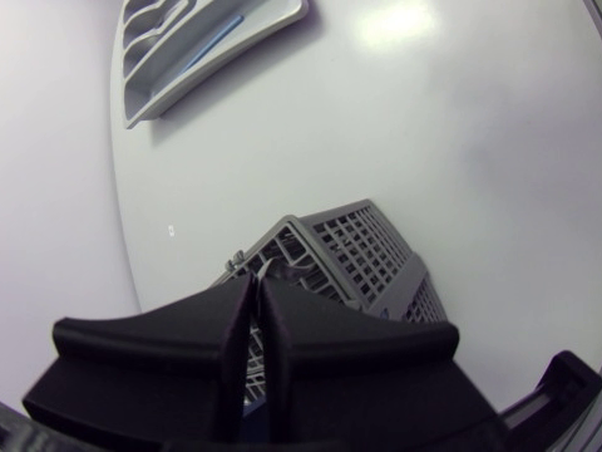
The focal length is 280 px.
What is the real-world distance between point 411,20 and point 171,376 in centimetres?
27.1

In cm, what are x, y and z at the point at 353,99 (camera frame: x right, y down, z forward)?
(5.0, -11.1, 23.4)

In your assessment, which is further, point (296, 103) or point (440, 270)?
point (296, 103)

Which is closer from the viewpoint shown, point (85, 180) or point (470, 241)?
point (470, 241)

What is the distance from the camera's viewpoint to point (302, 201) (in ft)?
0.94

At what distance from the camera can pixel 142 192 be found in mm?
500

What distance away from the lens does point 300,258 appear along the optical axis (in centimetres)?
14.7

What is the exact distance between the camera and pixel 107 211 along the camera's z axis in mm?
584

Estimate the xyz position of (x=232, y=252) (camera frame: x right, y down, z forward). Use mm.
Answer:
(-89, 36, 366)

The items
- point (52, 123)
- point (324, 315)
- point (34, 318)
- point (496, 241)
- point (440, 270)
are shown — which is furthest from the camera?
point (52, 123)

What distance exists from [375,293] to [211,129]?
0.983 feet

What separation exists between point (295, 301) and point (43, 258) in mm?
684

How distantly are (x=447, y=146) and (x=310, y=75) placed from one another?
146mm

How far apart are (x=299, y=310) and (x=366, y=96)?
21.5 centimetres

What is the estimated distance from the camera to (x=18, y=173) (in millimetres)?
389

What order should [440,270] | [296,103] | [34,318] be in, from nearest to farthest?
[440,270] → [296,103] → [34,318]

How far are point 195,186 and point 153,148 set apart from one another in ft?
0.48

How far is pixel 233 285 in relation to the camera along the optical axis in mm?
88

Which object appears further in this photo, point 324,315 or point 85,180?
point 85,180

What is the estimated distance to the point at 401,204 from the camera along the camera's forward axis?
9.08 inches

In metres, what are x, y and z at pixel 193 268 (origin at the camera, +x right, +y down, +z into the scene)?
(-0.171, 0.070, 0.432)

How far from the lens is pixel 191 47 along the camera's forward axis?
328 mm

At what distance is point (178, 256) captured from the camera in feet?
1.49
